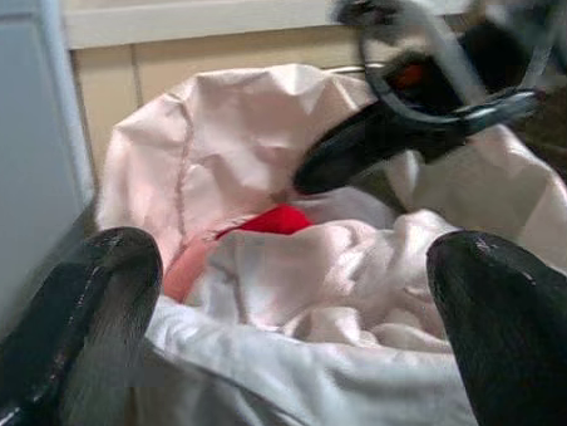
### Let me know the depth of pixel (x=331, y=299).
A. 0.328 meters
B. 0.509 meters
A

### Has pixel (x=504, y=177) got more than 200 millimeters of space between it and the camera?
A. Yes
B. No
A

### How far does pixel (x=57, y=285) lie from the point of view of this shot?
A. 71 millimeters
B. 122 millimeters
A

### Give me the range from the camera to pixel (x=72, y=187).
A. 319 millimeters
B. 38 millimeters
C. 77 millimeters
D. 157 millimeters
A

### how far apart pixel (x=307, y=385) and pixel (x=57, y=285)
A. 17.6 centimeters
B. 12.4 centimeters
A

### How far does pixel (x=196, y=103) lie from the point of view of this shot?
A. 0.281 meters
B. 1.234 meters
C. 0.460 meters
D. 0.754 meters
C

